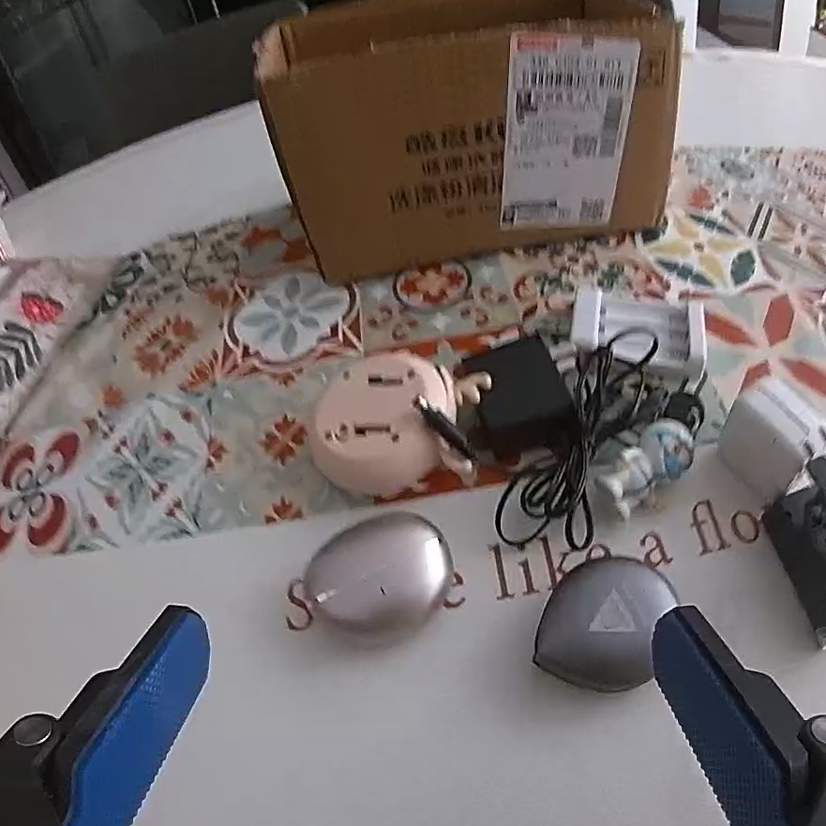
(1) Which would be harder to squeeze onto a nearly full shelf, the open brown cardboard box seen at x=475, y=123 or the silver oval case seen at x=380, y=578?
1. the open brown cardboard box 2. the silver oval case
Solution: 1
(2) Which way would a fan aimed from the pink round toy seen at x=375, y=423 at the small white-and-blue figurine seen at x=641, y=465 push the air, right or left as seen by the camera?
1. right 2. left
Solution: 1
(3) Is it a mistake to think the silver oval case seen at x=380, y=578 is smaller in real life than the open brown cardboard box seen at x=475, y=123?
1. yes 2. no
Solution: 2
